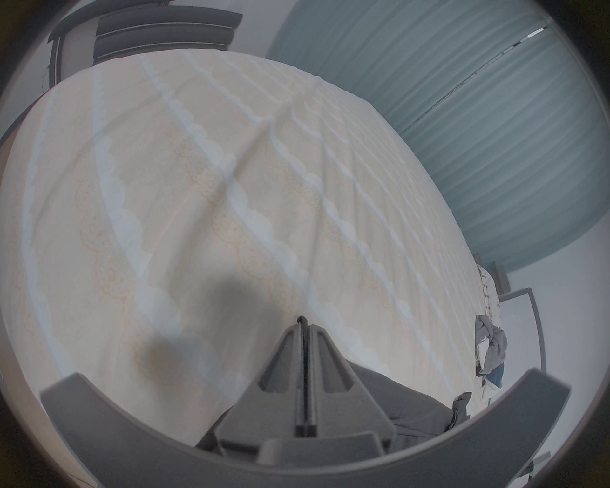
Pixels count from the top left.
depth to the spot at pixel (218,203) (millimetres) = 99
depth of the spot at pixel (395,235) (millimetres) = 213
estimated depth of the spot at pixel (430,331) (millimetres) = 184
depth reading for the spot at pixel (264,337) (millimetres) = 86
the spot at pixel (443,239) camera range (millimetres) = 397
